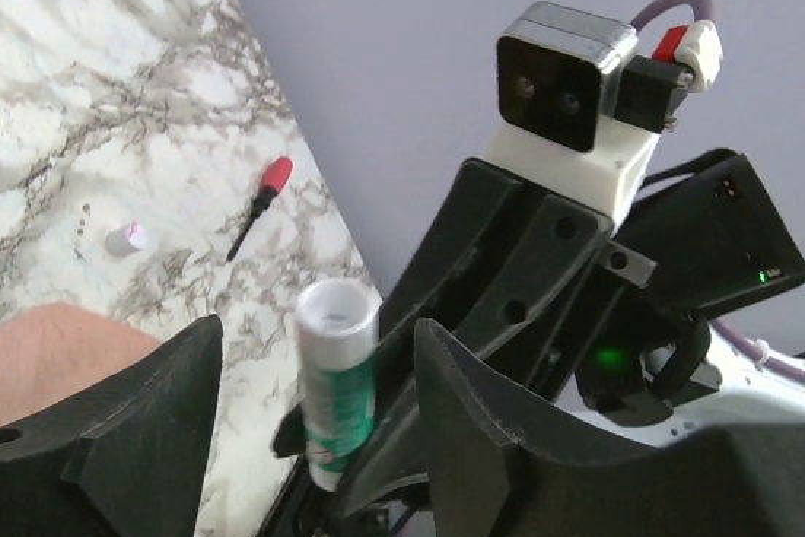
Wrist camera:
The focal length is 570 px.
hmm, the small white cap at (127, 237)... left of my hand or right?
It's left for the small white cap at (127, 237).

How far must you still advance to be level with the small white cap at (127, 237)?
Around 18.1 cm forward.

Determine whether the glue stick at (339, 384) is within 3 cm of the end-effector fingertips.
Yes.

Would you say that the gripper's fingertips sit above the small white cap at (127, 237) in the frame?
No.

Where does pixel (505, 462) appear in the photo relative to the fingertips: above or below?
Pixel (505, 462) appears below the fingertips in the photo.

